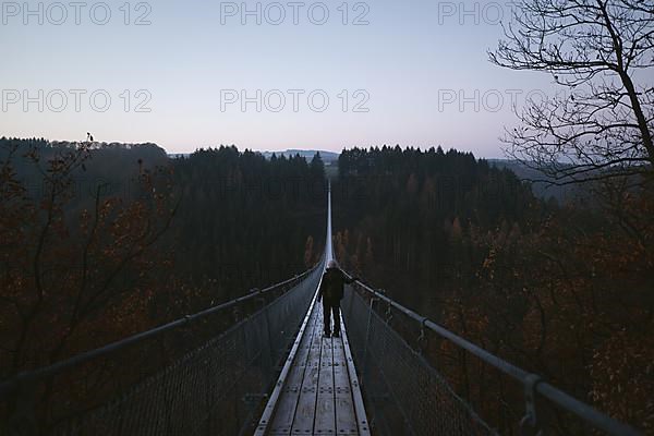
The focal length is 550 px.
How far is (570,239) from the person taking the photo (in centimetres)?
1116

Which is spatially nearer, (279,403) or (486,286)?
(279,403)

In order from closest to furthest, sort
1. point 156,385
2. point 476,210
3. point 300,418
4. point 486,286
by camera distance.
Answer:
point 156,385 < point 300,418 < point 486,286 < point 476,210

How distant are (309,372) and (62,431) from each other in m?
5.08

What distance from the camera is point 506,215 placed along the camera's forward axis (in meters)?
39.5

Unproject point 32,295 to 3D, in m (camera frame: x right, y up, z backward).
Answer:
(-5.30, -1.40, -9.91)

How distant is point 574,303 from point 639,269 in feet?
8.34

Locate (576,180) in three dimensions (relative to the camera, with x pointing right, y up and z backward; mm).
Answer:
(3508, 530, -7770)

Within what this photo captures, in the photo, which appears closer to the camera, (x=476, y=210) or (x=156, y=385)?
(x=156, y=385)

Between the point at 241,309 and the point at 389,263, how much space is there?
2496 inches

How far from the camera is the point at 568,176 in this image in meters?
7.73

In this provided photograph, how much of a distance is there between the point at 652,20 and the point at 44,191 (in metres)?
8.84

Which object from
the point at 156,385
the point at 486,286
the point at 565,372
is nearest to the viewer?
the point at 156,385

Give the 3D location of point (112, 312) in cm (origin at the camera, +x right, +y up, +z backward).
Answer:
(-559, -246, -1441)

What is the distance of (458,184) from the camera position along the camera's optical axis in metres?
76.2

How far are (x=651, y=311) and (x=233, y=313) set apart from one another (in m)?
8.10

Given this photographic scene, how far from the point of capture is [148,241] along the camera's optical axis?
10062 mm

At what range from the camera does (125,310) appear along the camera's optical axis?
15320mm

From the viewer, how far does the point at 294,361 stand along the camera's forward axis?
754 cm

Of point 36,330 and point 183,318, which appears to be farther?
point 36,330

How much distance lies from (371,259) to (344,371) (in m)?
62.9

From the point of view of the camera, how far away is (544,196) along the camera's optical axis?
9.41m

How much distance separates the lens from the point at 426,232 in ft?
214
